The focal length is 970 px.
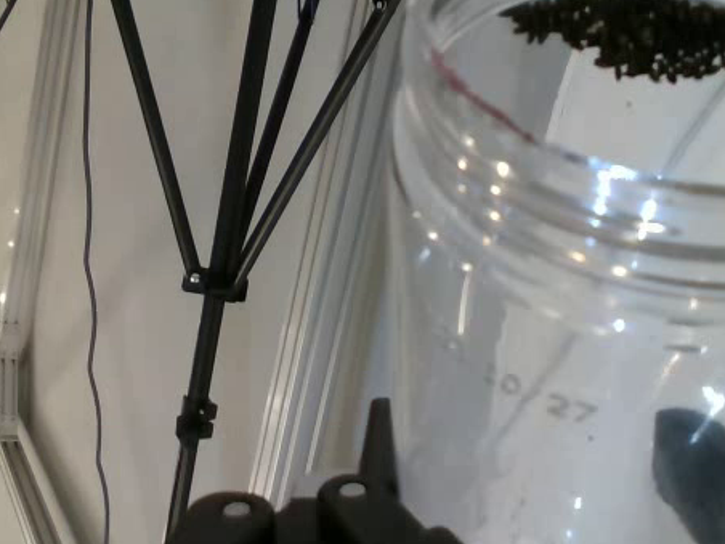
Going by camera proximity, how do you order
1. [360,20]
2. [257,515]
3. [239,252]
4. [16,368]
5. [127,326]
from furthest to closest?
[16,368], [127,326], [360,20], [239,252], [257,515]

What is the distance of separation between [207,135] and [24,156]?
1544 mm

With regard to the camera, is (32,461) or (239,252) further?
(32,461)

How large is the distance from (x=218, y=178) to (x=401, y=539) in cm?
147.4

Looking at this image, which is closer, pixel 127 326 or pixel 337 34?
pixel 337 34

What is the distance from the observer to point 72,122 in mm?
2578

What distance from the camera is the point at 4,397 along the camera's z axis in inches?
128.17

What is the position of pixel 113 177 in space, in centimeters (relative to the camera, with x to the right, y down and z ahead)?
(-56.6, -21.5, 220.1)

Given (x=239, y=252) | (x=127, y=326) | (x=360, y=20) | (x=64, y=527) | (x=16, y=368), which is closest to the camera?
(x=239, y=252)

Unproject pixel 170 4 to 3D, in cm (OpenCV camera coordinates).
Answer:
(-34.1, -47.8, 173.4)

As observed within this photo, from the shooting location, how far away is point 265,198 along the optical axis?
1117mm

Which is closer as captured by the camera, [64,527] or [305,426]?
[305,426]

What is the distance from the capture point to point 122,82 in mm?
2149

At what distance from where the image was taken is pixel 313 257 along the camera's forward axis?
115.6cm

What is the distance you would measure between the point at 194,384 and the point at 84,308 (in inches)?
66.45

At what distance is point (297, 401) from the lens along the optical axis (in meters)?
1.197

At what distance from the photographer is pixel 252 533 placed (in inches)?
4.94

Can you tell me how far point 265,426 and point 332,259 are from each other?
0.259m

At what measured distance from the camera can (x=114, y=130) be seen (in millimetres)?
2187

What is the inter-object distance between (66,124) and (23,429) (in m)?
1.130

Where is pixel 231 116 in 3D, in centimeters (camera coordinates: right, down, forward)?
(-20.7, -24.7, 153.3)

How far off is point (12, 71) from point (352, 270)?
2232 millimetres

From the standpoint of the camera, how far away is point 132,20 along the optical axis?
857 millimetres
